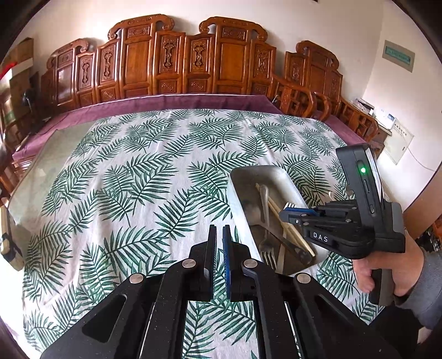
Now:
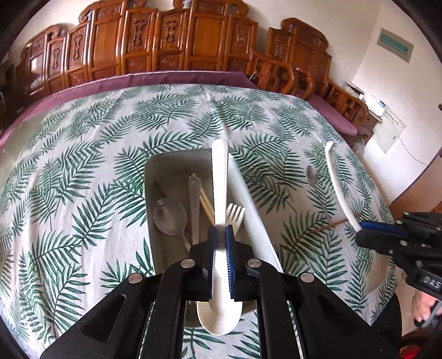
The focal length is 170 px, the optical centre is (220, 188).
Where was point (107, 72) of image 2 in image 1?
[139, 91]
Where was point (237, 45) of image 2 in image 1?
[259, 70]
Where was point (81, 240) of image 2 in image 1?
[168, 233]
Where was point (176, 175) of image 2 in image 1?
[244, 184]
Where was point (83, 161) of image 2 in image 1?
[155, 170]
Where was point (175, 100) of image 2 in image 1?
[223, 125]
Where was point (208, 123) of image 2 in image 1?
[255, 146]
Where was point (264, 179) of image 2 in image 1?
[302, 188]
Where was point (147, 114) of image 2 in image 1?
[203, 135]
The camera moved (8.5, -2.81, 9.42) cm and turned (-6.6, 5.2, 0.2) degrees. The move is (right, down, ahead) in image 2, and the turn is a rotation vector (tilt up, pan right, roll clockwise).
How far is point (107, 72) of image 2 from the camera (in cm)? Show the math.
Match in image 1: (139, 91)
Lens distortion: too large to triangulate
Depth ≈ 76.2 cm
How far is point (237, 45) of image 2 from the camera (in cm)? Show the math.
Match in image 1: (259, 70)
Lens distortion: too large to triangulate
Depth ≈ 88.2 cm
